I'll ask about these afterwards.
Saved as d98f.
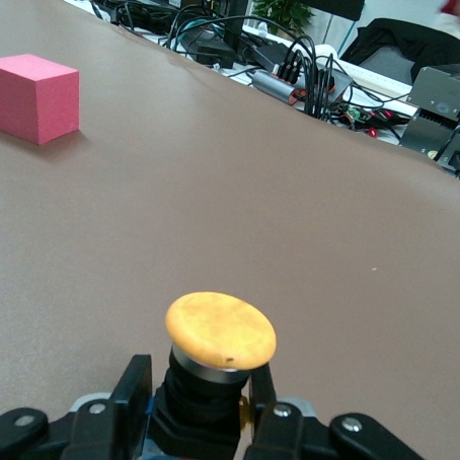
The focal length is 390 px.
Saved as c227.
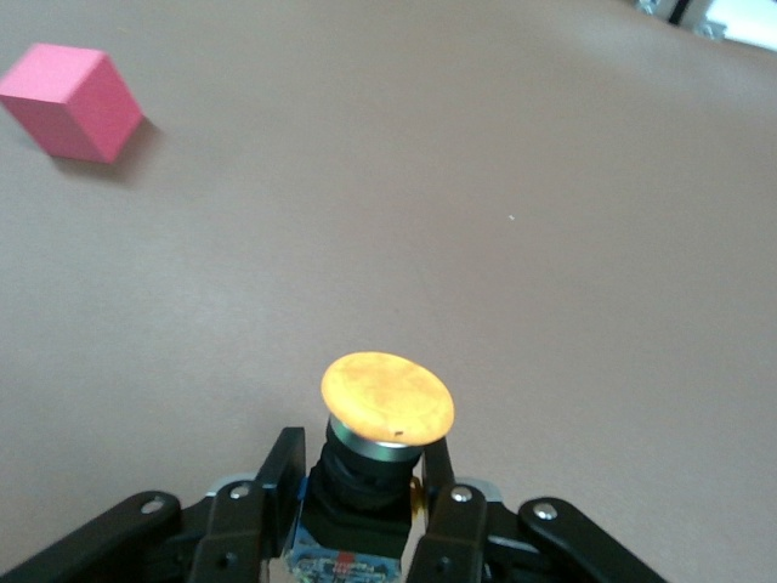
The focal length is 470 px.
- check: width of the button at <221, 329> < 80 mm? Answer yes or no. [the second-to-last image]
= yes
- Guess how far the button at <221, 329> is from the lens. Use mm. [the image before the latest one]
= 125
